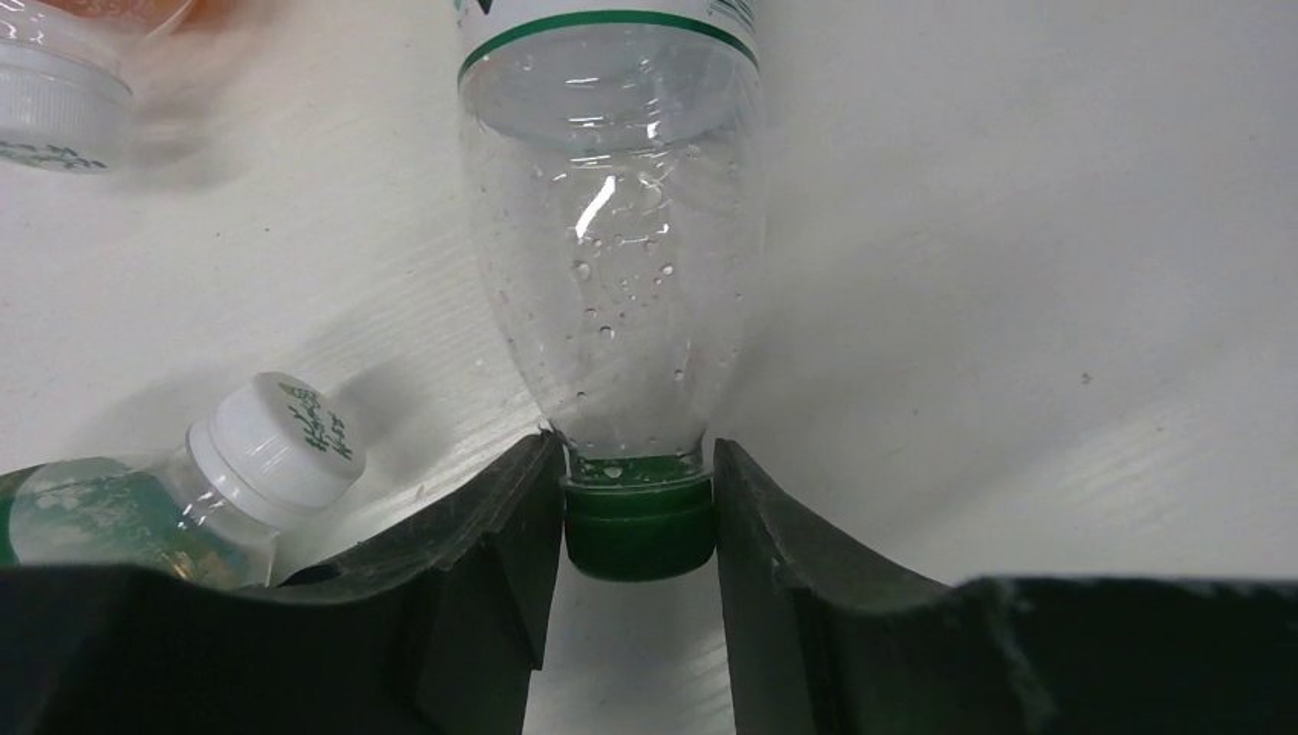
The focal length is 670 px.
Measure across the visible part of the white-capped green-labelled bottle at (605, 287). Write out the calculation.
Physical size ≈ 5.0 cm
Endpoints: (489, 292), (744, 283)
Size in the image = √((744 − 489)² + (292 − 283)²) = 255 px
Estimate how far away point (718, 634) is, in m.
0.17
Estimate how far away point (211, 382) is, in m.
0.17
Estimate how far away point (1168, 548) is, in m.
0.17
